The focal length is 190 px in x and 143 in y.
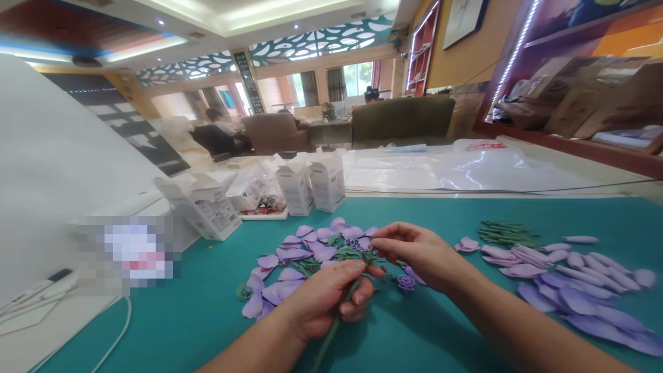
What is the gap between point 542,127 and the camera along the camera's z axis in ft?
2.73

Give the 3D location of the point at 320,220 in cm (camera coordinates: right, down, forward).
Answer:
(-3.1, 12.3, 49.6)

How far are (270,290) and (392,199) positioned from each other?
42.9 cm

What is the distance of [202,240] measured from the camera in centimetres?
46.4

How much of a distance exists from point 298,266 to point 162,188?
347 millimetres

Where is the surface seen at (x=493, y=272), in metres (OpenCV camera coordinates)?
(0.276, 0.197, 0.329)

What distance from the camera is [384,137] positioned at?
169.7cm

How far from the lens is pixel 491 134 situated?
1192mm

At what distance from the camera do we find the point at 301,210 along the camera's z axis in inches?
20.16

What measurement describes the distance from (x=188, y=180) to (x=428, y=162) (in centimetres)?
91.7

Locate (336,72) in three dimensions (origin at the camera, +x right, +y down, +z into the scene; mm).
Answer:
(109, -4229, 5453)

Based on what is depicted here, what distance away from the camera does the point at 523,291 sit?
285mm

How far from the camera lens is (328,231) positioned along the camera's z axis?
440 mm

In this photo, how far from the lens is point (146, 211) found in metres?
0.43

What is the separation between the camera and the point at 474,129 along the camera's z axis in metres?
1.37

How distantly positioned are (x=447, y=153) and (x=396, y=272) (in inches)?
33.72

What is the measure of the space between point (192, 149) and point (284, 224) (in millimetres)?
839
